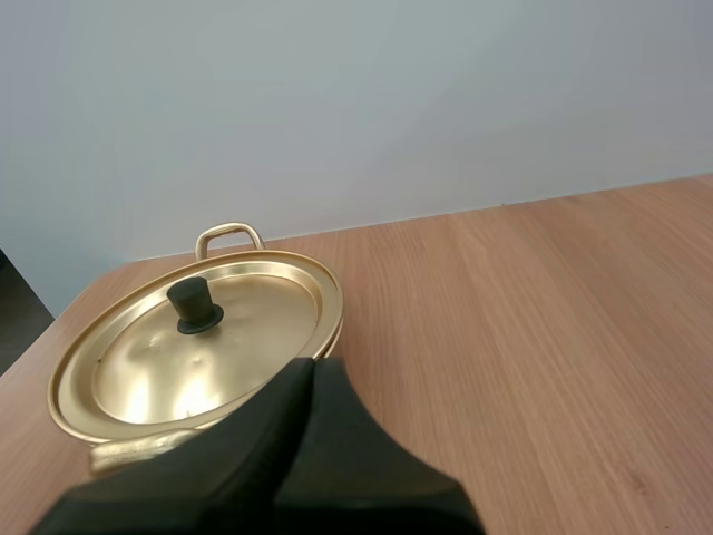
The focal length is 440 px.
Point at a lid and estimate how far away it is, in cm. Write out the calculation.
Location: (182, 351)
Opposite edges: (57, 423), (315, 261)
Apparent span = √((315 − 57)² + (423 − 261)²) = 305 px
Actual span ≈ 16.8 cm
Depth = focal length × actual span / apparent span = 440 × 16.8 / 305 = 24.2 cm
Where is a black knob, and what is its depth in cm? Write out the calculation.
Location: (189, 295)
Opposite edges: (183, 279), (204, 330)
Apparent span = √((204 − 183)² + (330 − 279)²) = 55 px
Actual span ≈ 3.3 cm
Depth = focal length × actual span / apparent span = 440 × 3.3 / 55 = 26.4 cm
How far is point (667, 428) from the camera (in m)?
0.232
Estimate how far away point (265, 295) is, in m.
0.286
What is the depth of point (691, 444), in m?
0.223
